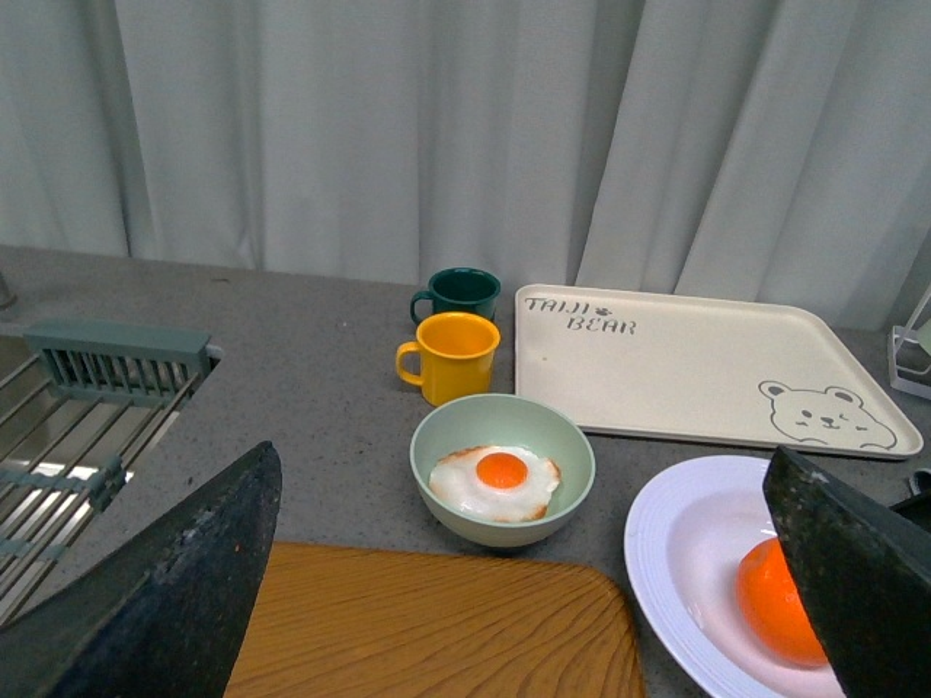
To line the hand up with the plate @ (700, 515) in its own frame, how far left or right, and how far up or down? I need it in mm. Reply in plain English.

To center the plate @ (700, 515) on the tool axis, the gripper moves 168 mm right and 253 mm down.

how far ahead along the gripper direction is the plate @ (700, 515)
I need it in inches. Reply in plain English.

Counting only the direction the gripper points, the plate @ (700, 515) is ahead of the jaw tips by 9.4 in.

